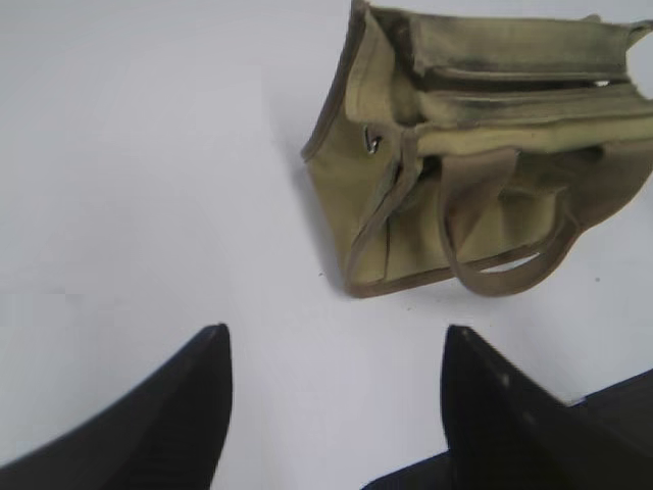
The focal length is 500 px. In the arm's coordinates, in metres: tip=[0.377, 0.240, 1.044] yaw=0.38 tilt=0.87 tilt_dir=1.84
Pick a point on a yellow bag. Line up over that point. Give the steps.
Yellow bag: at (458, 193)
Where the gripper would land: (285, 453)
Error right in the image ~ 0.076 m
Error up in the image ~ 0.113 m
Image right, in the arm's axes = (cos(yaw), sin(yaw)) = (cos(0.38), sin(0.38)) = (0.929, 0.371)
Image up, in the arm's axes = (-sin(yaw), cos(yaw)) = (-0.371, 0.929)
Move = error right * image right + error up * image up = 0.076 * (0.929, 0.371) + 0.113 * (-0.371, 0.929) = (0.029, 0.133) m
New position = tip + move = (0.377, 0.240) + (0.029, 0.133) = (0.406, 0.373) m
Distance to move = sqrt(0.029**2 + 0.133**2) = 0.136 m
Lined up already (within 0.02 m)? 0.136 >= 0.02, so no
